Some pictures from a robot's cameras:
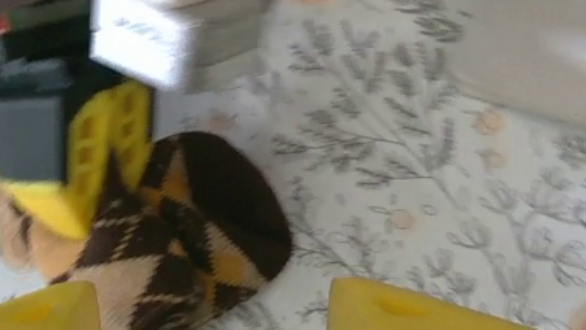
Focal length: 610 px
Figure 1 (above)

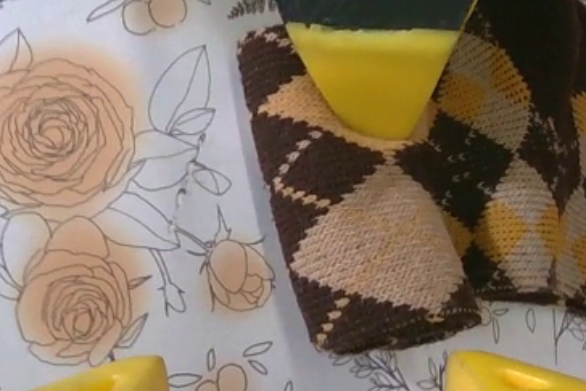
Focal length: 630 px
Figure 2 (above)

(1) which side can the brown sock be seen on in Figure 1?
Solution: left
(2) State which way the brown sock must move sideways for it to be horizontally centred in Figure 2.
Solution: left
